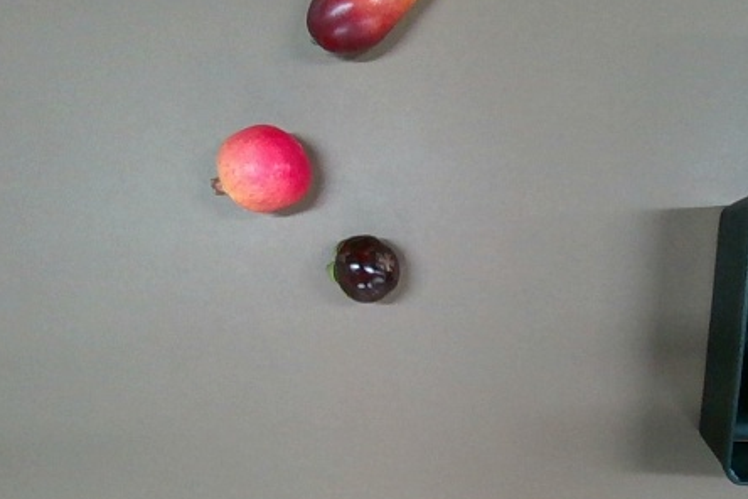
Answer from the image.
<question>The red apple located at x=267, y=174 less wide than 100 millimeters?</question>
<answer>yes</answer>
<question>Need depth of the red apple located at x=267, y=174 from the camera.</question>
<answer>555 millimeters</answer>
